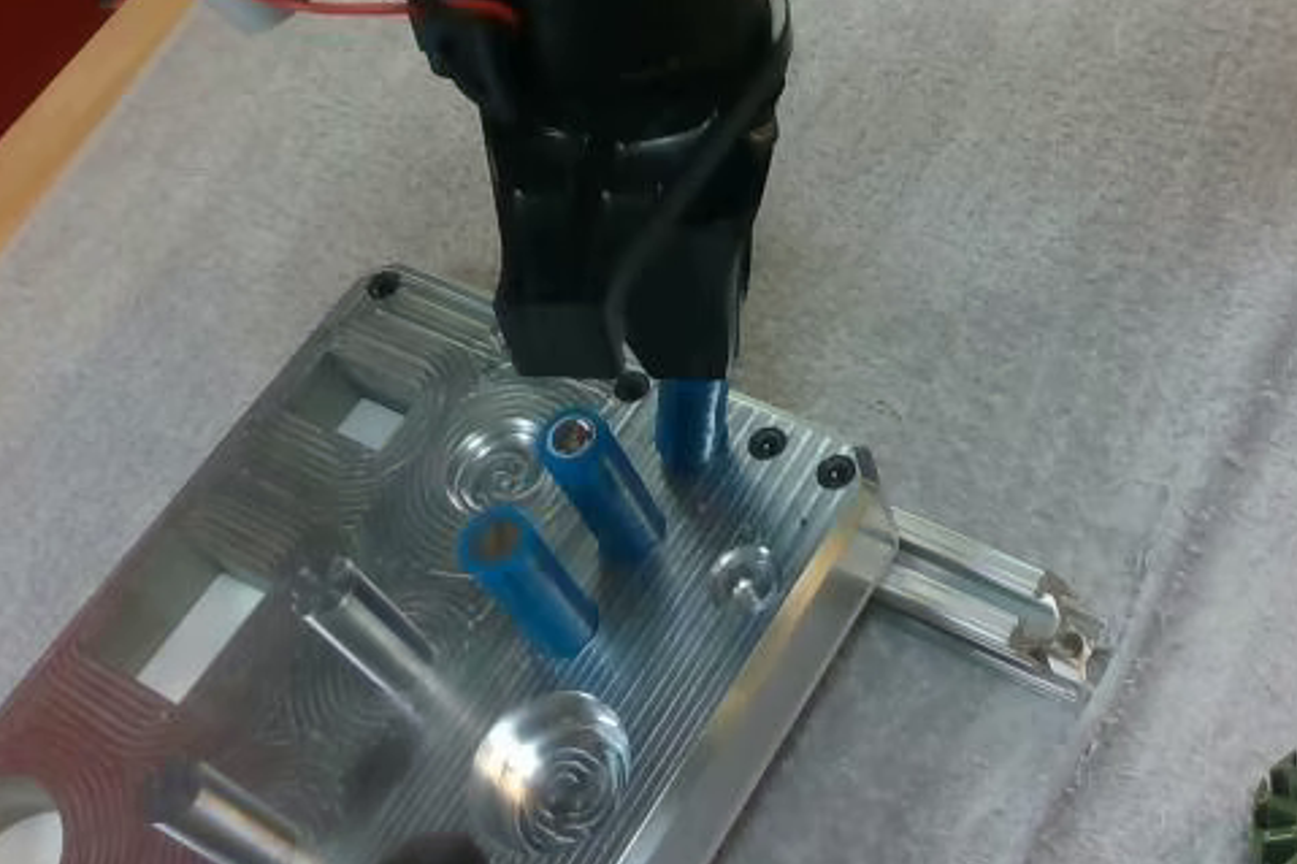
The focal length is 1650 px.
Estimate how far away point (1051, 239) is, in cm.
52.8
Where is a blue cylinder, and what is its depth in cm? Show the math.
Location: (504, 553)
Edge pixels: (503, 605), (556, 558)
Apparent size = √((556 − 503)² + (605 − 558)²) = 71 px
True size ≈ 1.6 cm
Depth = focal length × true size ÷ apparent size = 1650 × 1.6 ÷ 71 = 37.2 cm
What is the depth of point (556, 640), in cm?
40.8
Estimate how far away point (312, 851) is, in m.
0.401
